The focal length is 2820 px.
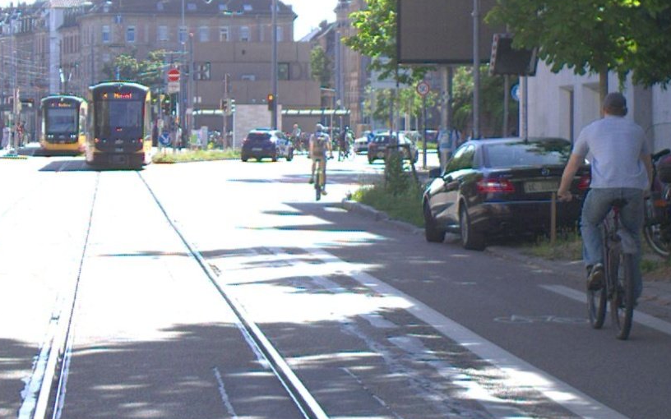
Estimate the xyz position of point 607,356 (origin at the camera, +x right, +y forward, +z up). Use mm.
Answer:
(1856, 19457, -997)

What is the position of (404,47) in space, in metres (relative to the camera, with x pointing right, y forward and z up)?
(1.46, 60.53, 3.45)

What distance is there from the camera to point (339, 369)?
1780cm

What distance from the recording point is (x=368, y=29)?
60225mm

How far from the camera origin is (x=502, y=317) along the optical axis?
75.7 feet

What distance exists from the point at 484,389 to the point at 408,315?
642cm

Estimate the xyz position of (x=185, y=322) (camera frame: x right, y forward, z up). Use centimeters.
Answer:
(-118, 2214, -88)

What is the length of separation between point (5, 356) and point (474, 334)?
13.2 feet

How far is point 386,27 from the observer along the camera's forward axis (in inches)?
2386

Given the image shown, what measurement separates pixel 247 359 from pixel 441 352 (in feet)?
4.49

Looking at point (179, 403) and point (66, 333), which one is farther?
point (66, 333)

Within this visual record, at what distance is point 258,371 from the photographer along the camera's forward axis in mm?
17718

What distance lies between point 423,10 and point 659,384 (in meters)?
36.3

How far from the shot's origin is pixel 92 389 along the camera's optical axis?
647 inches

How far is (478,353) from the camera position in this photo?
19269mm

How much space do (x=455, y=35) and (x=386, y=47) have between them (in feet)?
23.5

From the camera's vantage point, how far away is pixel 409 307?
24068mm

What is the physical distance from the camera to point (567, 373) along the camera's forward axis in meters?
18.0

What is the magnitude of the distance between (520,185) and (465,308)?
12.9 m
